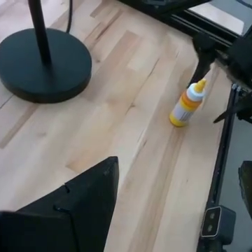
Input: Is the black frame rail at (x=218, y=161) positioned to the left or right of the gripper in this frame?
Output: With respect to the fingers, the black frame rail at (x=218, y=161) is located on the right.
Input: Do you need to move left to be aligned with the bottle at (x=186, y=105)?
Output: no
